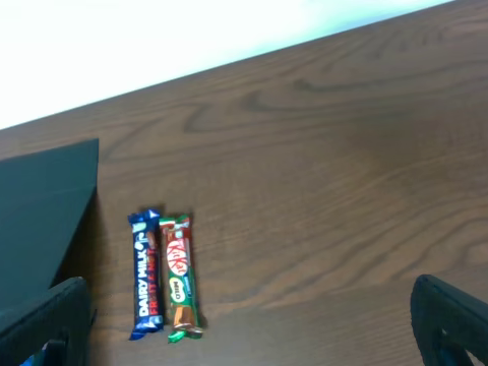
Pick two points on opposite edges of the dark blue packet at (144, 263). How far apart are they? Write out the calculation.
Actual size ≈ 14.1 cm
Endpoints: (144, 210), (146, 332)
Apparent size = sqrt((146 - 144)^2 + (332 - 210)^2) = 122 px
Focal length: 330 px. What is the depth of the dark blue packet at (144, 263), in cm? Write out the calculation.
Depth = focal length * actual size / apparent size = 330 * 14.1 / 122 = 38.1 cm
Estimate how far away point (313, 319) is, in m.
0.349
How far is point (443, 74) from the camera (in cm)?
42.9
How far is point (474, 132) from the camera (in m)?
0.392
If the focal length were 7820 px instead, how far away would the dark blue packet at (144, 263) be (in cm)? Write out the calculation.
Depth = focal length * actual size / apparent size = 7820 * 14.1 / 122 = 903.8 cm
